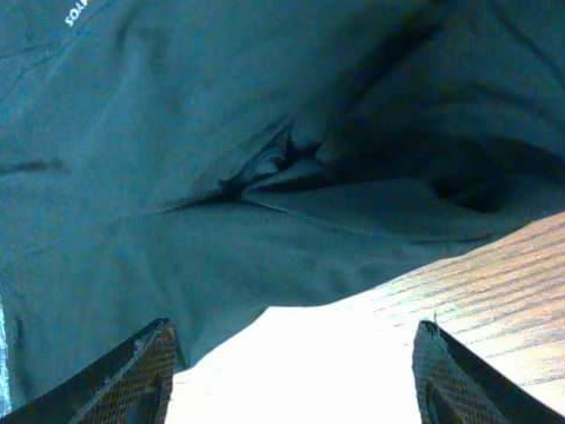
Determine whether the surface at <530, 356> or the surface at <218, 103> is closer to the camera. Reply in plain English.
That would be the surface at <530, 356>.
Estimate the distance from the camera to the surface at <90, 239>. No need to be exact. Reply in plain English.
0.25 m or so.
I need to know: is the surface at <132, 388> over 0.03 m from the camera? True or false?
True
